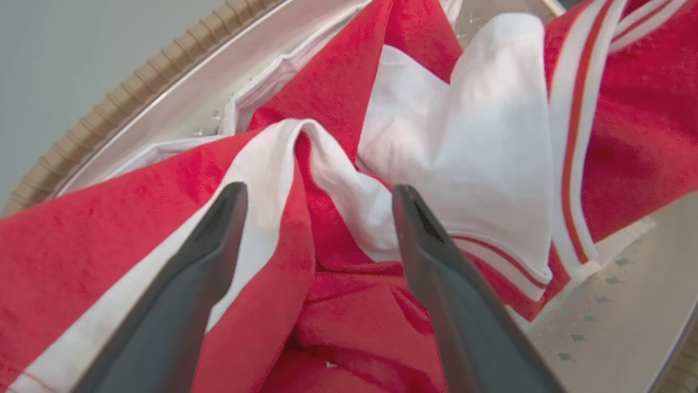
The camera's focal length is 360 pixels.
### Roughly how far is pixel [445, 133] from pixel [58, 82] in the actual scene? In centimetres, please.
30.3 centimetres

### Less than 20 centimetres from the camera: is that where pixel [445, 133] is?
yes

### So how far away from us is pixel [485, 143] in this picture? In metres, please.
0.161 metres

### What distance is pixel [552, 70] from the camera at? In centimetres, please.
14.3 centimetres

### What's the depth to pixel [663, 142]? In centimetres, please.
15.4 centimetres

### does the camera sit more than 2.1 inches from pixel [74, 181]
yes

